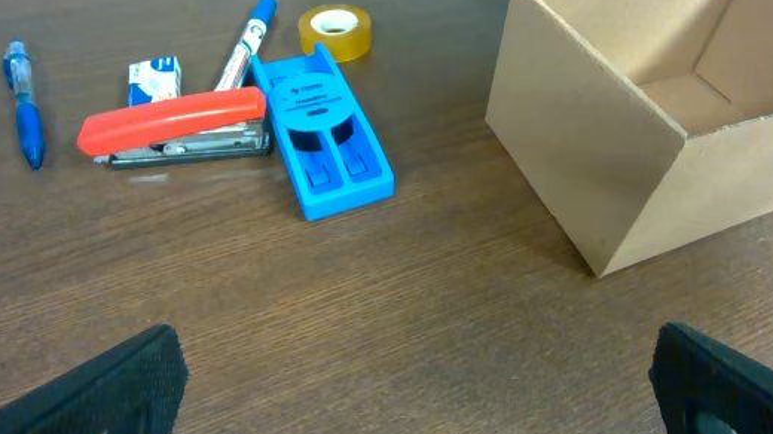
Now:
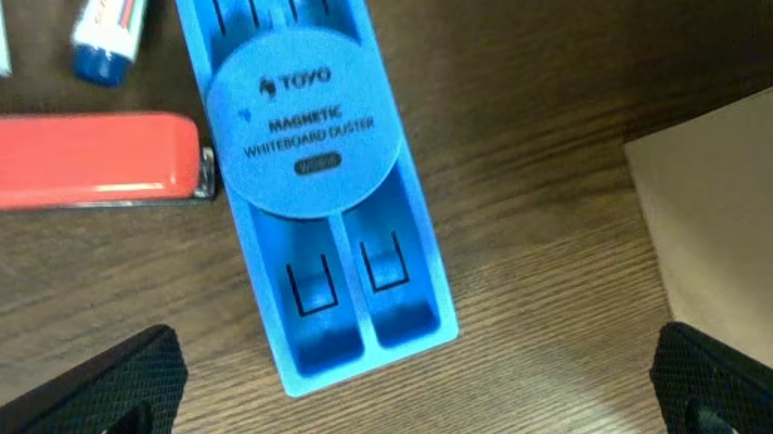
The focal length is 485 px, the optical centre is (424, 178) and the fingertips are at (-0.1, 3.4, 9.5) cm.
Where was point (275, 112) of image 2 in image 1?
[298, 97]
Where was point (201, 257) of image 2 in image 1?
[262, 176]
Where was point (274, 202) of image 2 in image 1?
[297, 125]
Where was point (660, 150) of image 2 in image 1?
[494, 103]
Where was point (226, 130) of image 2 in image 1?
[276, 104]
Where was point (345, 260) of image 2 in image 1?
[331, 145]
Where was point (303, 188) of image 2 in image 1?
[311, 120]
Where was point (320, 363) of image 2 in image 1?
[321, 192]
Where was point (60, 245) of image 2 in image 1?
[194, 175]
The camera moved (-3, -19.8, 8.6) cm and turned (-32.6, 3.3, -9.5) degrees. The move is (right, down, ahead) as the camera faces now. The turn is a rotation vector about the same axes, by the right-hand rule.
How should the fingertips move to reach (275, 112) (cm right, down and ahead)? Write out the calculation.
Same point in image 1: (298, 97)
Lens distortion: small
Corrected for the turn = (298, 97) rotated by (32.6, -3.3, 9.5) degrees = (267, -300)
Shift in y = -300 - 112 = -412 px
Pixels from centre = -300 - 178 = -478 px
Depth = (focal length * move down - pixels from centre * move ahead) / shift = (485 * (-19.8) - (-478) * 8.6) / (-412) = (-9603 - (-4110.8)) / (-412) = -5492.2 / (-412) = 13.3 cm
Right of the camera = (x - centre x) * depth / focal length = (275 - 424) * 13.3 / 485 = -4.1 cm
Down from the camera = (y - centre y) * depth / focal length = (112 - 178) * 13.3 / 485 = -1.8 cm
From the fingertips = (right, down, depth) - fingertips = (-4.1, -1.8, 13.3) - (-0.1, 3.4, 9.5) = (-4.0, -5.2, 3.8) cm
Would closing now pinch that exact spot? no
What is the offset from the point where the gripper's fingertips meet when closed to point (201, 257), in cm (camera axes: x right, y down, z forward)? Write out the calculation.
Same point in image 1: (262, 176)
Lens distortion: small
Corrected for the turn = (262, 176) rotated by (32.6, -3.3, 9.5) degrees = (221, -178)
Shift in y = -178 - 257 = -435 px
Pixels from centre = -178 - 178 = -356 px
Depth = (focal length * move down - pixels from centre * move ahead) / shift = (485 * (-19.8) - (-356) * 8.6) / (-435) = (-9603 - (-3061.6)) / (-435) = -6541.4 / (-435) = 15.0 cm
Right of the camera = (x - centre x) * depth / focal length = (201 - 424) * 15.0 / 485 = -6.9 cm
Down from the camera = (y - centre y) * depth / focal length = (257 - 178) * 15.0 / 485 = 2.4 cm
From the fingertips = (right, down, depth) - fingertips = (-6.9, 2.4, 15.0) - (-0.1, 3.4, 9.5) = (-6.8, -1.0, 5.5) cm
Would closing now pinch that exact spot? no
